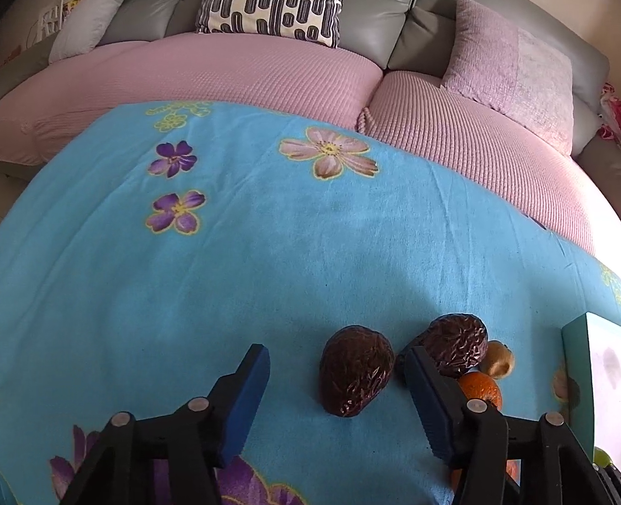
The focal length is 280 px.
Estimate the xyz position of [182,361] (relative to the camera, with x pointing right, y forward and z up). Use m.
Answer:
(-0.065, 0.122, -0.053)

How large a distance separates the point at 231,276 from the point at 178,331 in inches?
1.72

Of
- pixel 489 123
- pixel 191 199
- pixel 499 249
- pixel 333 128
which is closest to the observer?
pixel 191 199

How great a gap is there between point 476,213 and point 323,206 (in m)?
0.15

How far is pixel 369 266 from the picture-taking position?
0.18 metres

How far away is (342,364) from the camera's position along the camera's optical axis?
0.378 feet

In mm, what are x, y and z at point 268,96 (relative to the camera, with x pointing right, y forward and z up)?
(-60, 336, 212)

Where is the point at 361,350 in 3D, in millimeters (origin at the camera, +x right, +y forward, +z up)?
(22, 117, -43)

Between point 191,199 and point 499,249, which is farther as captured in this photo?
point 499,249

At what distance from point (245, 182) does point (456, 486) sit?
0.781 feet

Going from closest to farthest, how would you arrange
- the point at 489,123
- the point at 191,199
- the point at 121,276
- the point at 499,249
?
the point at 121,276, the point at 191,199, the point at 499,249, the point at 489,123

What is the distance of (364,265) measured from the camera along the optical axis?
0.17 meters

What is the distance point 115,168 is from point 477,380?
300mm

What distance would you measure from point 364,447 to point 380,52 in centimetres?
88.0

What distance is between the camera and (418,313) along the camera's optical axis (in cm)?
16.1

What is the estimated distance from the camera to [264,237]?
17.5cm

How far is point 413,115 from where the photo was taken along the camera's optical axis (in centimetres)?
36.6

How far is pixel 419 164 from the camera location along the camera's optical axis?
257 mm

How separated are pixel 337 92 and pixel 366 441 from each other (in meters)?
0.44

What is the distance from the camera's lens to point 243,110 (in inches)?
10.37

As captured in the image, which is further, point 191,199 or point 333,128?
point 333,128

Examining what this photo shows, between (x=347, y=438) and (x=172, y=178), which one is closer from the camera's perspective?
(x=347, y=438)

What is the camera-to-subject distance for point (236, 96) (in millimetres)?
329
